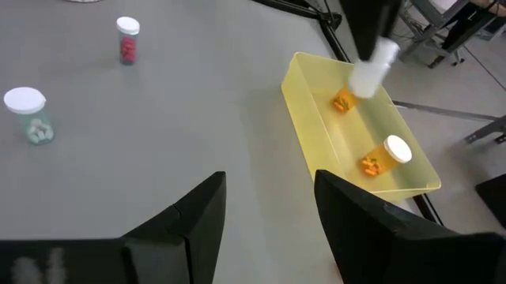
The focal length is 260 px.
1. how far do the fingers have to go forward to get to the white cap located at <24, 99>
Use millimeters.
121 millimeters
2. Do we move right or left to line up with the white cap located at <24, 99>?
left
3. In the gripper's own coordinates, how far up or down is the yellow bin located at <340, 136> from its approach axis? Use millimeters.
97 millimeters down
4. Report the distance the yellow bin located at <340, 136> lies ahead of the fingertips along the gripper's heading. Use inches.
12.9 inches
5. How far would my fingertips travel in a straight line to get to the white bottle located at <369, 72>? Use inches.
8.4 inches
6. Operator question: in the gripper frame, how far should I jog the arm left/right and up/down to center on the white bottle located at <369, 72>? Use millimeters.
112 millimeters right and 29 millimeters up
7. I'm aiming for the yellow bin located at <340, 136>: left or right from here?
right
